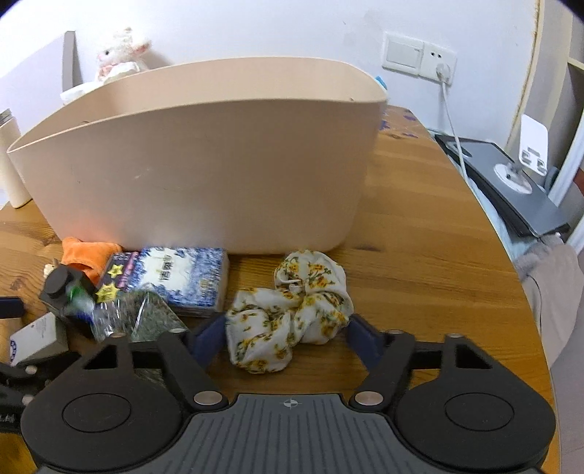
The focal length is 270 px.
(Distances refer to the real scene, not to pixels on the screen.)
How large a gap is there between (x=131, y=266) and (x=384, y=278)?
181 mm

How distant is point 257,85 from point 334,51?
1.106 feet

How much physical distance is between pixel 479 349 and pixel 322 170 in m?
0.112

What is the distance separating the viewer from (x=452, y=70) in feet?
1.403

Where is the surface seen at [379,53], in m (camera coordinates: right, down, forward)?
(0.194, -0.437, 0.444)

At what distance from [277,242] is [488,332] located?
6.77 inches

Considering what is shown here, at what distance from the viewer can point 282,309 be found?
0.137 m

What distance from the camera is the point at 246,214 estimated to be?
0.528ft

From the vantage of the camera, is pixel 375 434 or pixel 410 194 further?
pixel 410 194

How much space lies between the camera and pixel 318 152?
0.423 ft

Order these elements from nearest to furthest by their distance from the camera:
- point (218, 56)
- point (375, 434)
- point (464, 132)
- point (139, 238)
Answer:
point (375, 434)
point (139, 238)
point (218, 56)
point (464, 132)

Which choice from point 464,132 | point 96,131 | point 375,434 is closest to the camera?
point 375,434

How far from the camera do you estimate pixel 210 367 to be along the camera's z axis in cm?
14.5

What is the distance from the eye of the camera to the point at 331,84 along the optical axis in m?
0.249

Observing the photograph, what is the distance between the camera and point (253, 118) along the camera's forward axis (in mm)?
113

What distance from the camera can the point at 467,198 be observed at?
10.96 inches

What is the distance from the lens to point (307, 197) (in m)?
0.152

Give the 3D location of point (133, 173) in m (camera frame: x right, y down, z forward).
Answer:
(-0.088, -0.047, 0.132)

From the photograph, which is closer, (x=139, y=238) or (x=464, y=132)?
(x=139, y=238)

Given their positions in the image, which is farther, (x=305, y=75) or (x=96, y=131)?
(x=305, y=75)

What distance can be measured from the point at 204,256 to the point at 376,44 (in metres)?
0.572

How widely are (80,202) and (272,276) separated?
150mm

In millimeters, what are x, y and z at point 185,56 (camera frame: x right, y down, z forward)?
(-239, -464, 476)
